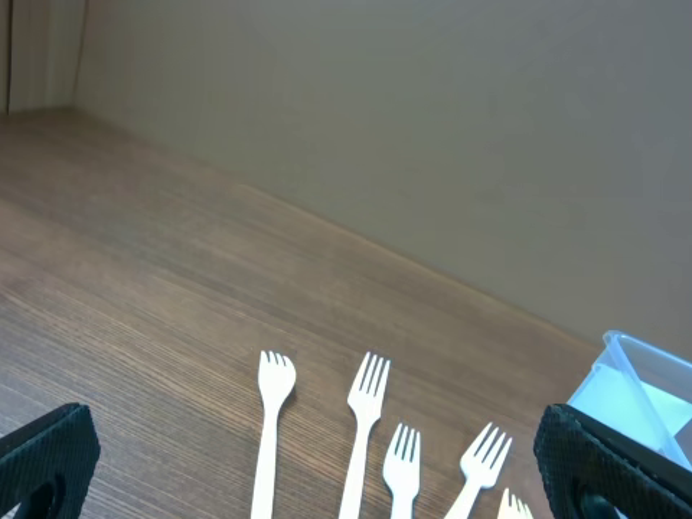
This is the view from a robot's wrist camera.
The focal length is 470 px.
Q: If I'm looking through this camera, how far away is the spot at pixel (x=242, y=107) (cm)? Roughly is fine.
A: 62 centimeters
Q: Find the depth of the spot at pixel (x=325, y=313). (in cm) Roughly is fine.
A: 46 centimeters
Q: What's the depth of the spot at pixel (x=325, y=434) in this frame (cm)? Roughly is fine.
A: 33 centimeters
